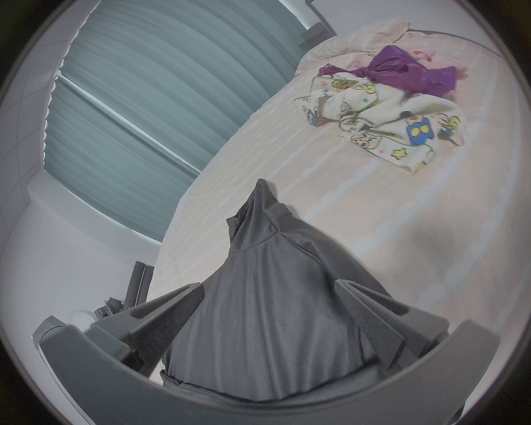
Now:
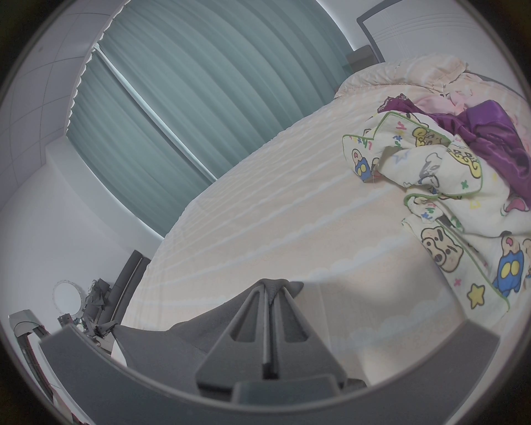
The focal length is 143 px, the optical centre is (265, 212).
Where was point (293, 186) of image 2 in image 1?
[269, 146]
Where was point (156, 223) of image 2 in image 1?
[152, 230]
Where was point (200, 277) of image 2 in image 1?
[211, 233]
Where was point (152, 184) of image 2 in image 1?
[139, 192]
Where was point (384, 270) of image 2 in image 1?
[332, 163]
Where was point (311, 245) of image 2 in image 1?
[287, 171]
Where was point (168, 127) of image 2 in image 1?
[144, 133]
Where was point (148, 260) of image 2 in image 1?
[152, 267]
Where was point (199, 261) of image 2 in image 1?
[207, 225]
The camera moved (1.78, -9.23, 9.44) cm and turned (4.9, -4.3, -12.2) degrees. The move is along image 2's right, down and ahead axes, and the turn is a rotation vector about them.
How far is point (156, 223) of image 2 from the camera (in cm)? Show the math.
Same point in image 1: (152, 230)
Lens distortion: too large to triangulate
Depth by eye ≈ 196.1 cm
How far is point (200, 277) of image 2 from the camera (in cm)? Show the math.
Same point in image 1: (211, 233)
Lens distortion: too large to triangulate
Depth by eye ≈ 30.9 cm
